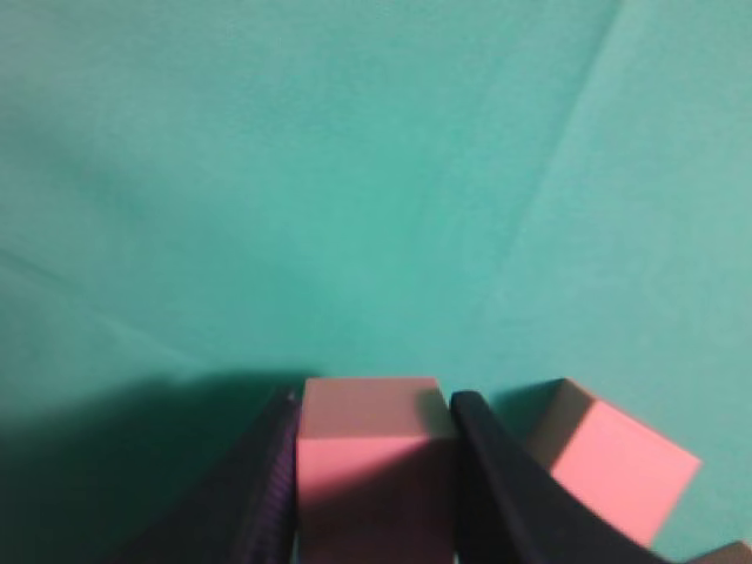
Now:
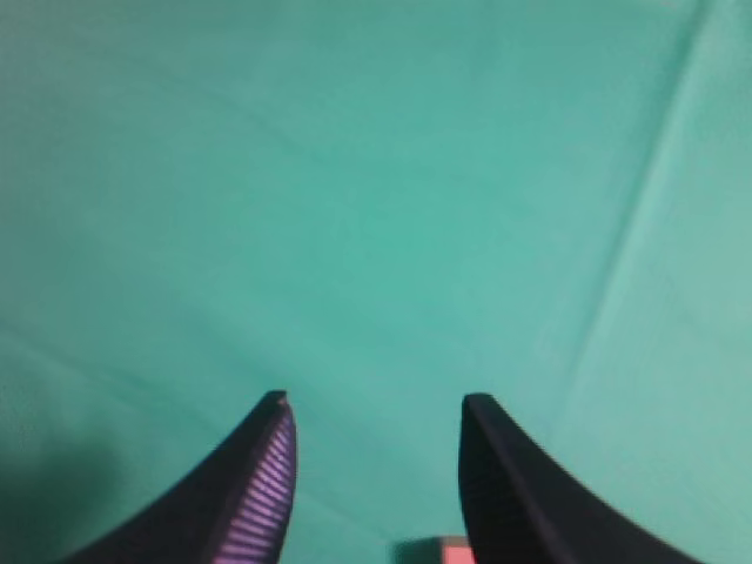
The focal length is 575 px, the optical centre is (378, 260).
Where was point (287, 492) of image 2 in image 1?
on the gripper
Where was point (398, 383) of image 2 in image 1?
[258, 157]
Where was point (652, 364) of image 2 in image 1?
[674, 97]
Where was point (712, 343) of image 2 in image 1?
out of view
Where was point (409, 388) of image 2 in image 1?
[276, 163]
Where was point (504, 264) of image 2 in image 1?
out of view
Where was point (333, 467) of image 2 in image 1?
[164, 291]
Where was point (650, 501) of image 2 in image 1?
[652, 310]
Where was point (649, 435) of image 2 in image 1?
[658, 211]
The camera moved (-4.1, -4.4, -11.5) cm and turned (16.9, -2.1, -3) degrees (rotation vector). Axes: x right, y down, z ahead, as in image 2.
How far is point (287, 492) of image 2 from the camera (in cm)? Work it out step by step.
Match in image 1: it moves with the camera, so can't triangulate
Depth by eye ≈ 11.2 cm
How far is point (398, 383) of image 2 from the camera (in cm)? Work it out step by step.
Match in image 1: (258, 157)
Lens distortion: small
Corrected for the turn = (258, 157) rotated by (-16.9, 2.1, 3) degrees = (282, 323)
Disparity in x = 282 - 398 = -116 px
Pixels from centre = 282 - 378 = -96 px
Depth = (focal length × move right - pixels from centre × move ahead) / disparity = (575 × (-4.1) - (-96) × (-11.5)) / (-116) = (-2357.5 - 1104) / (-116) = -3461.5 / (-116) = 29.8 cm
